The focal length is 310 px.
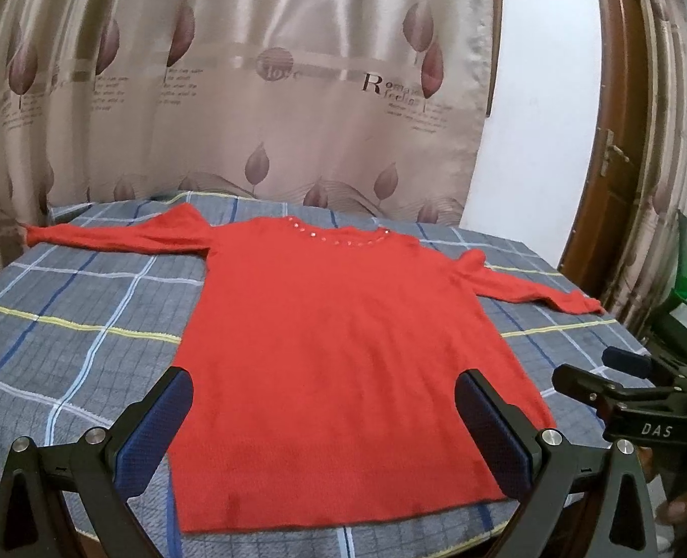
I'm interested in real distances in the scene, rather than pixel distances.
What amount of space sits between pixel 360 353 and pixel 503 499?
18.5cm

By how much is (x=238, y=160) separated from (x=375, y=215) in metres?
0.34

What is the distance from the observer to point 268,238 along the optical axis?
1.623ft

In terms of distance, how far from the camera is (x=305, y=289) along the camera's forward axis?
0.38 metres

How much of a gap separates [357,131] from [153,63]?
0.46m

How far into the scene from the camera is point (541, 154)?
0.73 metres

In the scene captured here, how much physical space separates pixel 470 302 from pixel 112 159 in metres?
0.76

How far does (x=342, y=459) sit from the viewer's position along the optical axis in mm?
183

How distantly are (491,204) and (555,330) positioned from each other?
1.510ft

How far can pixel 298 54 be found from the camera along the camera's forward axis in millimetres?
515

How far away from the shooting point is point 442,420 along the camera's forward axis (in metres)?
0.23

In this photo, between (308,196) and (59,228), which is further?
(308,196)

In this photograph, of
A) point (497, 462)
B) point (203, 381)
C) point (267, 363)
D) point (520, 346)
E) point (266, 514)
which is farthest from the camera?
point (520, 346)

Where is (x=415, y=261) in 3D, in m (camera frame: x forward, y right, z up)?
(0.529, 0.124, 0.031)

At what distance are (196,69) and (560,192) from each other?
105.2 centimetres

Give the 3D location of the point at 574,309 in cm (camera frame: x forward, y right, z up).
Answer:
(49.5, 46.3, -6.0)

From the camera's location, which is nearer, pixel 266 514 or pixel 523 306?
pixel 266 514

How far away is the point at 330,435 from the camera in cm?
20.0

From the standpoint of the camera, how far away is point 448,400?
245mm

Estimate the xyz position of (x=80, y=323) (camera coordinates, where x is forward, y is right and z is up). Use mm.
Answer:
(231, -268, -47)

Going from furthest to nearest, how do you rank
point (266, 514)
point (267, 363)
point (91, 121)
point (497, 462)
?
point (91, 121)
point (267, 363)
point (266, 514)
point (497, 462)

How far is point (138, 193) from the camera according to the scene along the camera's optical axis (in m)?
0.58

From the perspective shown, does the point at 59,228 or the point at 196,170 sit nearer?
the point at 59,228
